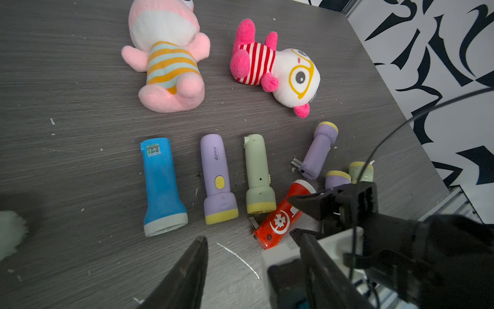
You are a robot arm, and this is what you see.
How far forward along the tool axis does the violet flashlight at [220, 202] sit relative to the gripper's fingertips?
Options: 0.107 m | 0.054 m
0.107 m
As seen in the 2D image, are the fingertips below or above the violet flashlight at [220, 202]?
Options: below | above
below
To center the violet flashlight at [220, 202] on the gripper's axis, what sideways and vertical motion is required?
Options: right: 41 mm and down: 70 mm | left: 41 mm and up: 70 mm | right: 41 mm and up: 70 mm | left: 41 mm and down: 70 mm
left: 41 mm and down: 70 mm
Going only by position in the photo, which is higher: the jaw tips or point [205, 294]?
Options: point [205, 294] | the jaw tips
the jaw tips
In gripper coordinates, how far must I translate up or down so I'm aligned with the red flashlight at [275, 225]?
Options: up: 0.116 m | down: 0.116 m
down: 0.116 m
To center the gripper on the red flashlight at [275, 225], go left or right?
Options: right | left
right
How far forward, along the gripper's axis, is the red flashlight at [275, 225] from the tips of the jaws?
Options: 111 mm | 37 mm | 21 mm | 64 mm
111 mm
